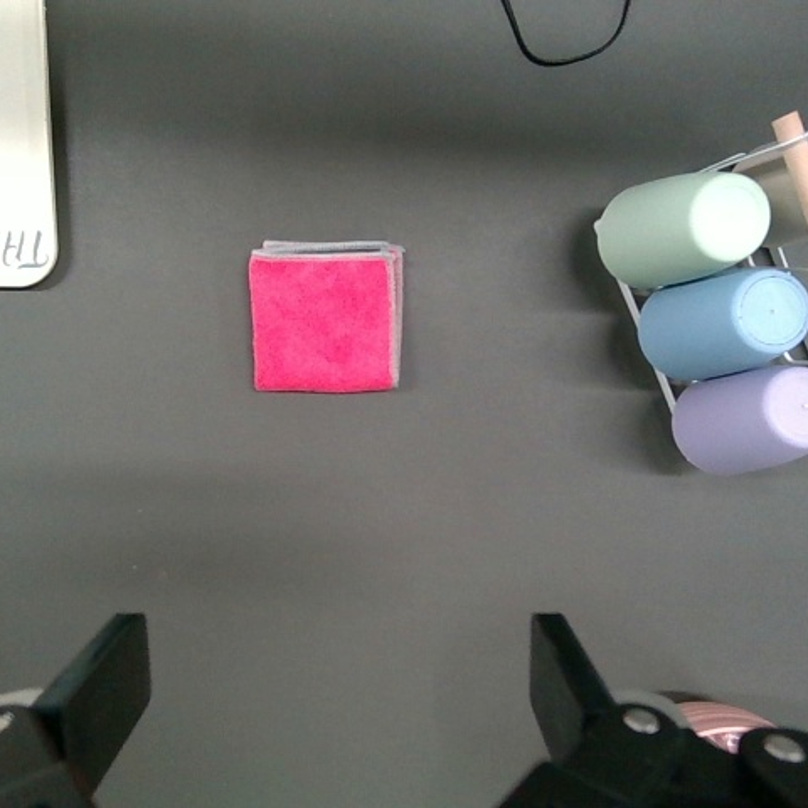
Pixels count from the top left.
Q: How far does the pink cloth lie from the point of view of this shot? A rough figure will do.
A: I'd say 53 centimeters.
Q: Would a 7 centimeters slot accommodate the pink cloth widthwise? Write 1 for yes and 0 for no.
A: 0
